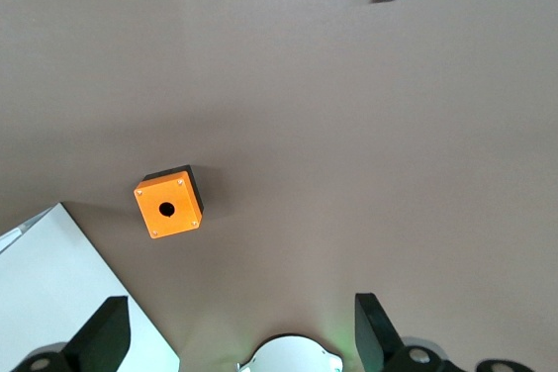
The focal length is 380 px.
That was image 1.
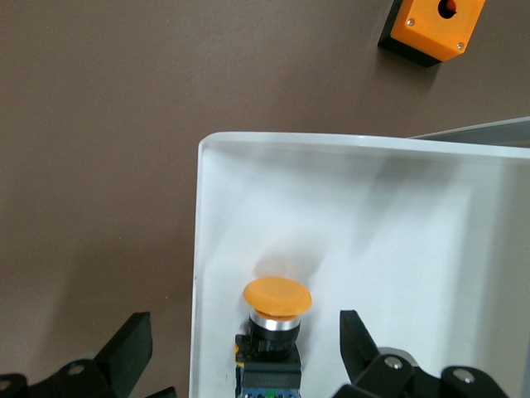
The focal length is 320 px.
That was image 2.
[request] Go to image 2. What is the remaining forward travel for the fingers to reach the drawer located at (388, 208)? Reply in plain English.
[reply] I'd say 0.043 meters.
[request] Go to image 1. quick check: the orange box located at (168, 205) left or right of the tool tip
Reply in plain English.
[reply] My answer: left.
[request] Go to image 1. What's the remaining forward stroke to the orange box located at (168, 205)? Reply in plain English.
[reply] 0.370 meters forward.
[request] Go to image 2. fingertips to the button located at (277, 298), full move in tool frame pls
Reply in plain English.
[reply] Move the gripper 0.016 meters right, 0.005 meters up and 0.012 meters forward.
